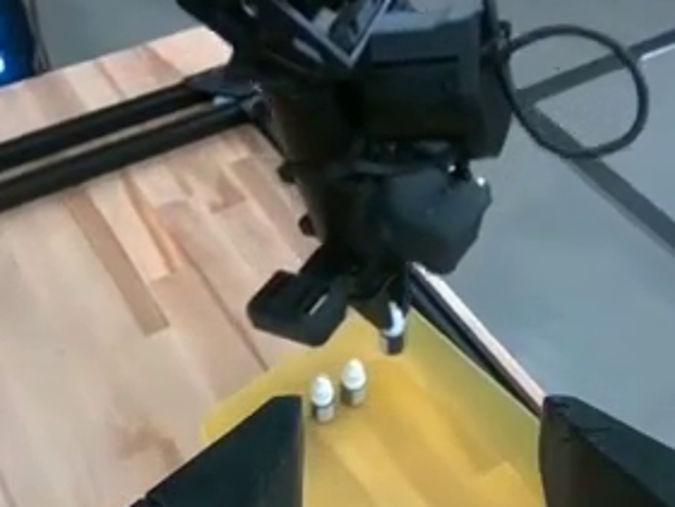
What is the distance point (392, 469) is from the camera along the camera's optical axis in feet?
1.893

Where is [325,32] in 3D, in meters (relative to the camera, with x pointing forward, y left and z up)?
(0.386, 0.005, 0.106)

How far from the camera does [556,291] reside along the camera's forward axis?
182.2 cm

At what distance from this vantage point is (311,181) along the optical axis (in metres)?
0.443

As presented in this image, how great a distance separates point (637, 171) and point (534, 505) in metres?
1.751

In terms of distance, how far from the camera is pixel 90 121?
809 mm

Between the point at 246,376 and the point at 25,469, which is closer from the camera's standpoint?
the point at 25,469

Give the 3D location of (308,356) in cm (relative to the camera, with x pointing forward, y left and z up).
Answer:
(58.3, 2.1, -7.7)

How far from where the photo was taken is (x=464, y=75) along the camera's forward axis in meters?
0.377

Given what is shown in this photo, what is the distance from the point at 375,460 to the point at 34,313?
12.44 inches

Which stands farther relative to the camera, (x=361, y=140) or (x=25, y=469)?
(x=25, y=469)

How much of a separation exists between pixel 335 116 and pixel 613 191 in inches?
71.46

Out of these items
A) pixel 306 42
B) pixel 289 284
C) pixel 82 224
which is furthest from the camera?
pixel 82 224

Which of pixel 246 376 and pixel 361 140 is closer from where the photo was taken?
pixel 361 140

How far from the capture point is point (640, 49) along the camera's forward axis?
8.254 ft

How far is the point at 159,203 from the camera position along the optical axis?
2.490 feet

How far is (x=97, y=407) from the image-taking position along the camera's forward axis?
608mm

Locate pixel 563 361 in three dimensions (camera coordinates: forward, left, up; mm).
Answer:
(1686, -495, -237)

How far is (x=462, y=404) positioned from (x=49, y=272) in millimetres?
377

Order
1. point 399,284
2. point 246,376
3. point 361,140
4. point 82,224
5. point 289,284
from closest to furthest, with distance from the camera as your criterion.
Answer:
1. point 361,140
2. point 289,284
3. point 399,284
4. point 246,376
5. point 82,224

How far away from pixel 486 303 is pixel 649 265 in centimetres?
43.9

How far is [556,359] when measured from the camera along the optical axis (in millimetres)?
1690
